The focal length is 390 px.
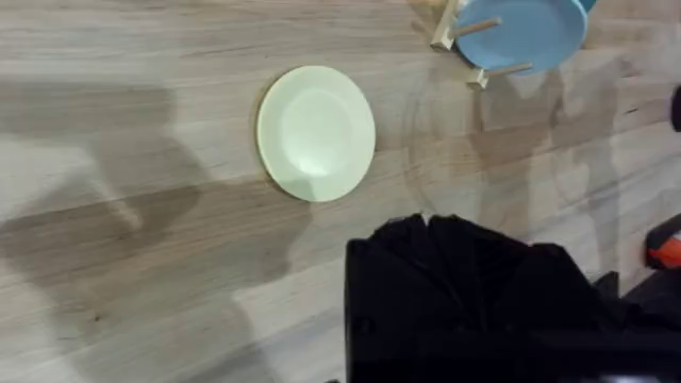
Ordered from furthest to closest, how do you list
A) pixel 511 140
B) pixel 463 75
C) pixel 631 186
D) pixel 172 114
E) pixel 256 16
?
pixel 631 186
pixel 511 140
pixel 463 75
pixel 256 16
pixel 172 114

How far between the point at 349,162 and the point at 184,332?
19.3cm

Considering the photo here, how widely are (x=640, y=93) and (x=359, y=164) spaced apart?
63.4 cm

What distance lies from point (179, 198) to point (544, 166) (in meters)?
0.481

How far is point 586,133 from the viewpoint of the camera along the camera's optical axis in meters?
0.597

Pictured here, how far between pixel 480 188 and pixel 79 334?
0.415 meters

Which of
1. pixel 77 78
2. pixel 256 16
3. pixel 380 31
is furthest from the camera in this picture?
pixel 380 31

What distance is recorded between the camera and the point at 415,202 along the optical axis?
41.0 centimetres

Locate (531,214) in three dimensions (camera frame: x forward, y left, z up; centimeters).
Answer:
(53.5, -26.8, -2.6)

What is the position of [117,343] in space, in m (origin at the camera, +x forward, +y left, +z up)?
(0.266, 0.151, -0.101)

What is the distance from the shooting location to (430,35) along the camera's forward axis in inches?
15.74

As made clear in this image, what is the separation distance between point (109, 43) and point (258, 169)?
12.9 cm

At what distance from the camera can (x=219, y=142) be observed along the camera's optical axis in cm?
29.3

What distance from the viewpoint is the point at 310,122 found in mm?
329

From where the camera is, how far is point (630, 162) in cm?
69.4

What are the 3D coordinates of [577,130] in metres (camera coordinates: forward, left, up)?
(0.580, -0.359, 0.097)

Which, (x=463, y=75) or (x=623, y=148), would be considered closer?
(x=463, y=75)

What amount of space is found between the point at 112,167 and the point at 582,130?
0.625 metres

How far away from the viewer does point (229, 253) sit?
30.4 centimetres

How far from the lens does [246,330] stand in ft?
1.043

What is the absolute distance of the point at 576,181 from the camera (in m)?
0.593

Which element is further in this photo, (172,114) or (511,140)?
(511,140)

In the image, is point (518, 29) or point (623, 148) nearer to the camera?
point (518, 29)
